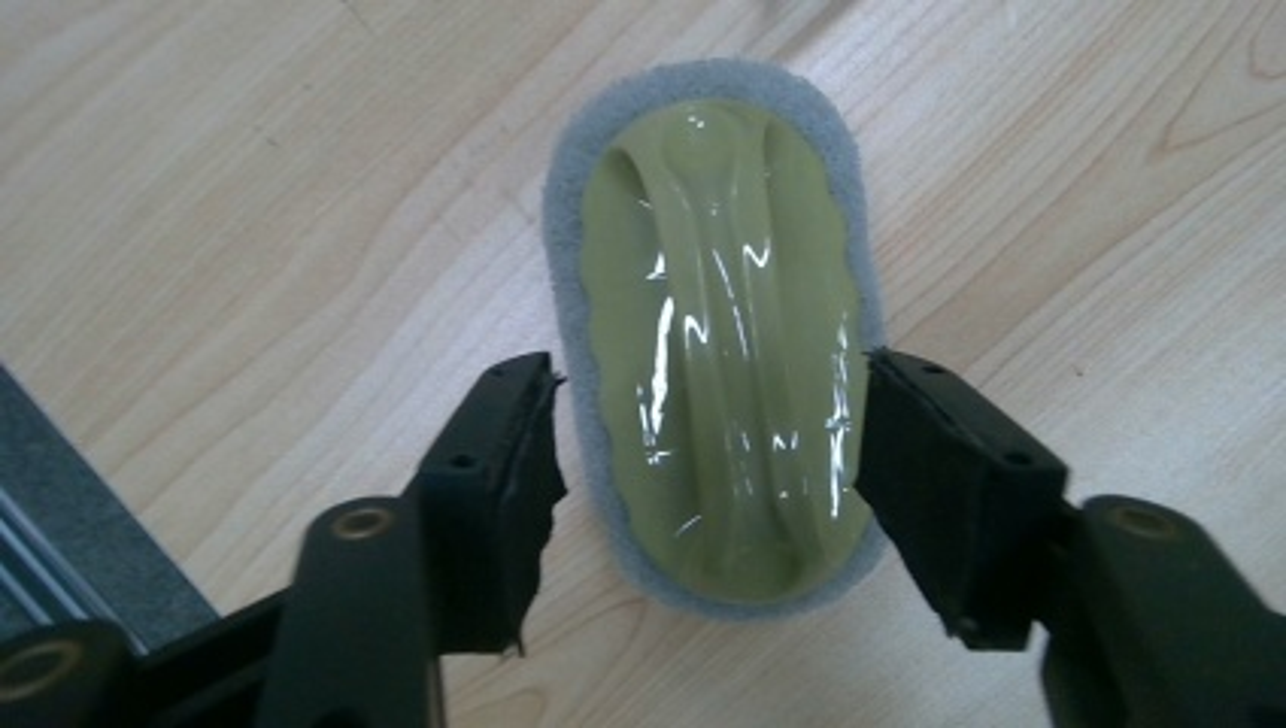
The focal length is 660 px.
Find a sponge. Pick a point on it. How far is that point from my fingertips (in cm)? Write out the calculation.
Where the fingertips would meet: pixel (699, 408), depth ≈ 11.4 cm
Sponge: pixel (711, 271), depth ≈ 13.7 cm
Ahead = object depth - fingertip depth = 13.7 - 11.4 = 2.3 cm
Right of the fingertips ≈ 0.4 cm
Down from the fingertips ≈ -2.7 cm
Straight-line distance = √(ahead² + right² + down²) = √(2.3² + 0.4² + (-2.7)²) = 3.6 cm
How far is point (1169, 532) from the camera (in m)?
0.07
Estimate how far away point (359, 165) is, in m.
0.19
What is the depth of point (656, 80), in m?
0.17
